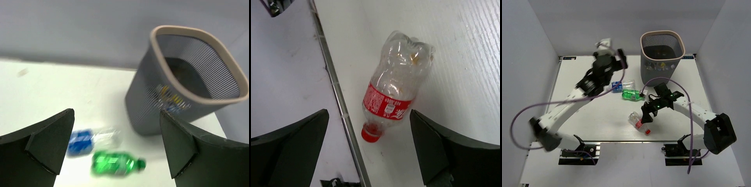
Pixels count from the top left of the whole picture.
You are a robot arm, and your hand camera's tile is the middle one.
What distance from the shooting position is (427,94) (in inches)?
8.18

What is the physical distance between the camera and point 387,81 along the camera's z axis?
0.176m

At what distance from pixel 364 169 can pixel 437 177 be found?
22.0 centimetres

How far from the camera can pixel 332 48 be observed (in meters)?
0.278

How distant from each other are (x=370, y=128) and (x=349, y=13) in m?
0.191

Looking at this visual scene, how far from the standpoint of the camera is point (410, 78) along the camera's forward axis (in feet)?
0.572

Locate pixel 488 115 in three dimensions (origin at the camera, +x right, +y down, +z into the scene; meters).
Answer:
(0.133, 0.023, 0.177)

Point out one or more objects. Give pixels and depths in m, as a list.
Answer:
- red-labelled bottle (395, 93): 0.176 m

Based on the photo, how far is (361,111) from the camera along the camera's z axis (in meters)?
0.264

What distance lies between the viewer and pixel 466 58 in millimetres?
180

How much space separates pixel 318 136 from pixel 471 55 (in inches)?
7.35

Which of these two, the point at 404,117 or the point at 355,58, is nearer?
the point at 404,117

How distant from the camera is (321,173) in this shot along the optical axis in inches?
13.16

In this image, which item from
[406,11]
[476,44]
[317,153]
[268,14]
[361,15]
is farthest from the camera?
[268,14]

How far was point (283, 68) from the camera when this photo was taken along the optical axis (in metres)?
0.353

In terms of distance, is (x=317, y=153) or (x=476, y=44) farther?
(x=476, y=44)

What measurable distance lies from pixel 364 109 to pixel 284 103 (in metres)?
0.268

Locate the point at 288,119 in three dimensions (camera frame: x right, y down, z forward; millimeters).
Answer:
(-214, 57, 370)
